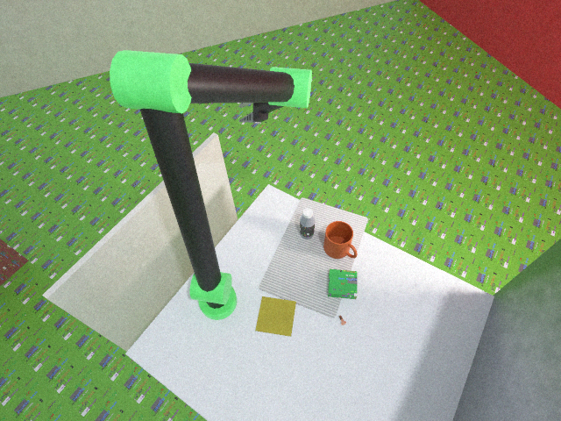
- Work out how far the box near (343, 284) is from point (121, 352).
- 50.6 inches
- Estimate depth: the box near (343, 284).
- 42.0 inches
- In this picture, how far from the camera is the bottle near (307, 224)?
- 44.0 inches
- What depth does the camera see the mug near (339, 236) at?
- 46.7 inches
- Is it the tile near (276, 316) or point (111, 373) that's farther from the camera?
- point (111, 373)
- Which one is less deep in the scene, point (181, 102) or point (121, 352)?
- point (181, 102)
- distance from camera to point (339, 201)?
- 88.6 inches
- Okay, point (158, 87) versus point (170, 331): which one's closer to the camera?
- point (158, 87)
